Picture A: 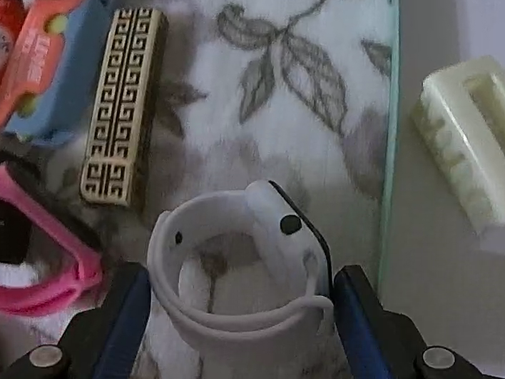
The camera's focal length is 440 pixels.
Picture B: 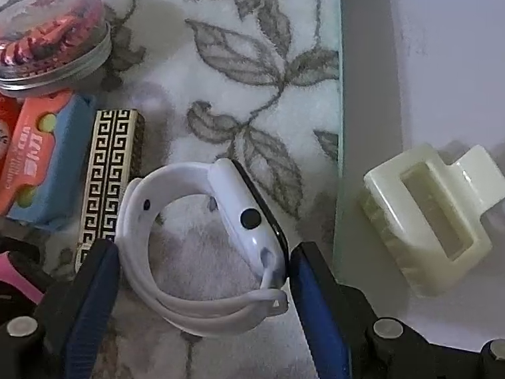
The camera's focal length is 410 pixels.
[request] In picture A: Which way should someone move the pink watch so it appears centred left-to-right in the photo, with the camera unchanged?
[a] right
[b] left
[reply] [a]
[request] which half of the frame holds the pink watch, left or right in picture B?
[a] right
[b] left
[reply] [b]
